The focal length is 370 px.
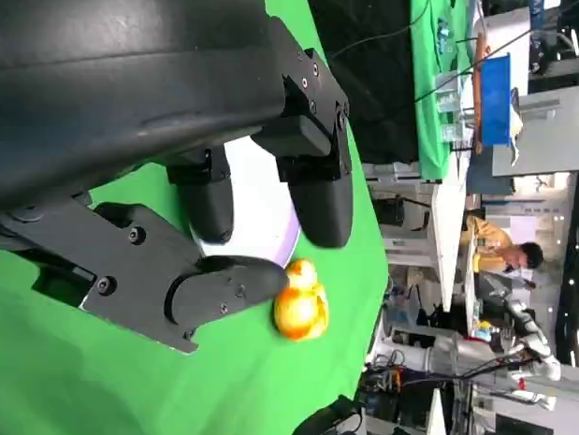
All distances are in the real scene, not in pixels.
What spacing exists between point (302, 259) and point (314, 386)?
0.205 metres

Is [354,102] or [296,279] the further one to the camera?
[354,102]

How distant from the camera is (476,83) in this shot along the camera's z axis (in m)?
0.974

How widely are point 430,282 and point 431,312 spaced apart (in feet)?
0.940

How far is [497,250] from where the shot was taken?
255.2 cm

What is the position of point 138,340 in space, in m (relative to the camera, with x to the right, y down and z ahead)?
(-0.119, 0.097, 0.290)

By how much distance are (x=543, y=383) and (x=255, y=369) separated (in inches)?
101.52

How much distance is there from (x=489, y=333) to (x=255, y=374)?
262.1cm

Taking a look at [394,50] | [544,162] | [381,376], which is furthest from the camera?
[381,376]

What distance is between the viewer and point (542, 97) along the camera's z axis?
138.6cm

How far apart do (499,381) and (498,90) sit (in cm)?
212.2

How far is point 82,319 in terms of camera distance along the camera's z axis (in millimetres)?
252

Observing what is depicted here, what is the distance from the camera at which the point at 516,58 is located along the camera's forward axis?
1627 millimetres

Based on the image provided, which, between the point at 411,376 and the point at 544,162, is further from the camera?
the point at 411,376

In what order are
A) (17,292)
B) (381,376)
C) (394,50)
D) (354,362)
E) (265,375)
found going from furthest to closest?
(381,376)
(394,50)
(354,362)
(265,375)
(17,292)

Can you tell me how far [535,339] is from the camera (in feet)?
7.027

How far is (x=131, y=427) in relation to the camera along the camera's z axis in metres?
0.283

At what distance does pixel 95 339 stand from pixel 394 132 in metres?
0.926

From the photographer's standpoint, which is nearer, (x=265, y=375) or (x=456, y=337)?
(x=265, y=375)

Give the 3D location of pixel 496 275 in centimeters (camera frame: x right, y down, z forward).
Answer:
(142.8, 40.3, 251.8)

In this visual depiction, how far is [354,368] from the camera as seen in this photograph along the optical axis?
0.689 meters

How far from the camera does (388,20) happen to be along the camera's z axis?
83.7 cm

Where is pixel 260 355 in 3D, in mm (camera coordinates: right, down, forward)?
(-34, 162, 431)
